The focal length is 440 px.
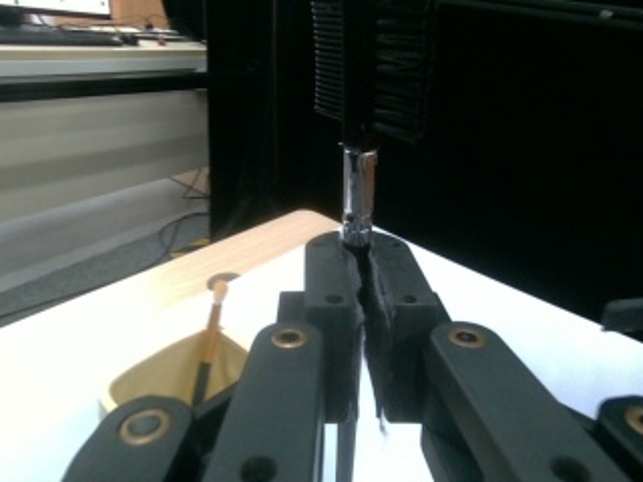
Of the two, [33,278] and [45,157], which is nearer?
[45,157]

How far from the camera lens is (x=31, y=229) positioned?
5.034ft

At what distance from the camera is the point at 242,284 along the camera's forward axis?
1.586 feet

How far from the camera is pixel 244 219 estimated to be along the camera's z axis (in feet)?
5.142

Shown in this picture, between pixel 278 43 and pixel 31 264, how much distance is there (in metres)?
1.115

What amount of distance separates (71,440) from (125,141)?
1393 mm

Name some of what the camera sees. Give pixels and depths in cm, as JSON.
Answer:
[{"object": "cup", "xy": [149, 372], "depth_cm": 23.4}]

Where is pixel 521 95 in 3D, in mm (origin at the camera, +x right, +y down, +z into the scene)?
(472, -345, 1033)

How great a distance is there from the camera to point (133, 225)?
5.897ft

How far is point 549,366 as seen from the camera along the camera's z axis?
44.2cm

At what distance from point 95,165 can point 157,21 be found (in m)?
0.793

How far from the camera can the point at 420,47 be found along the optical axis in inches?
3.13

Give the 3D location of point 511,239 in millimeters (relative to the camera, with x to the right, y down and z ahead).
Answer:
(499, -3, 1153)

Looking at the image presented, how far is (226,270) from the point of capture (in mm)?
538

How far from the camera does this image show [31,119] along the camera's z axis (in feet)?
4.017

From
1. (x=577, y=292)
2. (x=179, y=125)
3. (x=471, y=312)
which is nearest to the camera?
(x=471, y=312)

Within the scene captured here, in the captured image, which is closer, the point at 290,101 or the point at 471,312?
the point at 471,312

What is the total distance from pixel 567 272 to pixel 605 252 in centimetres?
9.8
